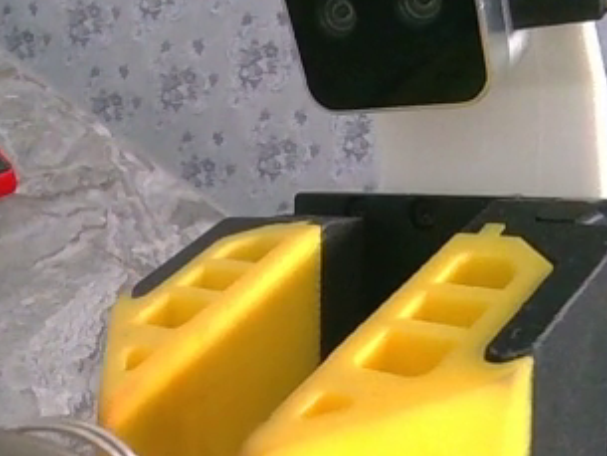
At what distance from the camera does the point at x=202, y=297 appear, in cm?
13.5 cm
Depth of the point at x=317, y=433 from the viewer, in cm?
9.4 cm
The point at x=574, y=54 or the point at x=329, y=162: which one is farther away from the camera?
the point at x=329, y=162
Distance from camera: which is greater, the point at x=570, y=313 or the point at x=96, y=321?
the point at x=96, y=321
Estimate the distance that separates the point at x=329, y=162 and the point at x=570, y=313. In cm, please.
61.7 cm
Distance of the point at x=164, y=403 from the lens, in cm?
11.7 cm
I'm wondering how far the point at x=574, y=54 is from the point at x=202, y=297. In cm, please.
8.0 cm
